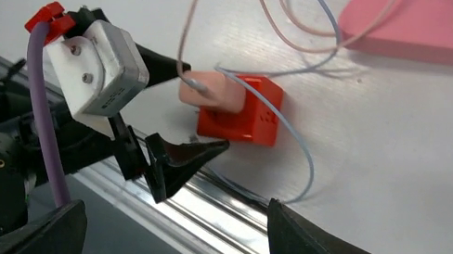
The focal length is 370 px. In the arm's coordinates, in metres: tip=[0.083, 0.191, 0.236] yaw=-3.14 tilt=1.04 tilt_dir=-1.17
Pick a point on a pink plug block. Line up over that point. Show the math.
Pink plug block: at (226, 95)
Where the gripper would land: (318, 193)
Error right in the picture ~ -0.047 m
Error up in the picture ~ 0.080 m
Picture right, in the arm's axes = (cos(yaw), sin(yaw)) = (cos(-3.14), sin(-3.14)) = (-1.000, -0.002)
Picture up, in the arm's axes = (-sin(yaw), cos(yaw)) = (0.002, -1.000)
Move = error right * picture right + error up * picture up = -0.047 * (-1.000, -0.002) + 0.080 * (0.002, -1.000) = (0.047, -0.080) m
Target = tip + move = (0.083, 0.191) + (0.047, -0.080) = (0.130, 0.111) m
Distance to move = sqrt(0.047**2 + (-0.080)**2) = 0.093 m
Lined up already (within 0.02 m)? 0.093 >= 0.02, so no
